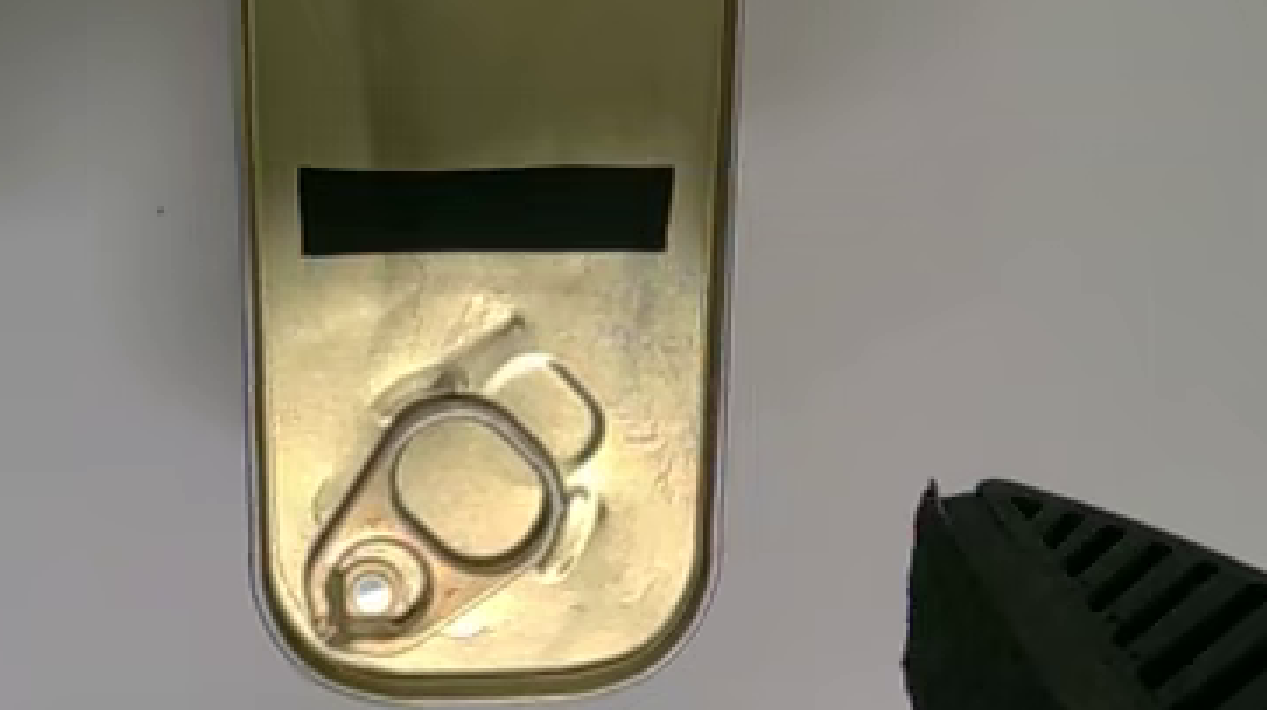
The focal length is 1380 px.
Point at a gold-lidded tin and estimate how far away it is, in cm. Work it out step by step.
Position in the image: (491, 57)
Edges: (246, 262), (729, 273)
Apparent size = sqrt((729 - 246)^2 + (273 - 262)^2) = 483 px
True size ≈ 5.7 cm
Depth = focal length * true size / apparent size = 1380 * 5.7 / 483 = 16.3 cm
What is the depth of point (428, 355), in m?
0.16
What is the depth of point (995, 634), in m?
0.10
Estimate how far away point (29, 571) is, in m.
0.21
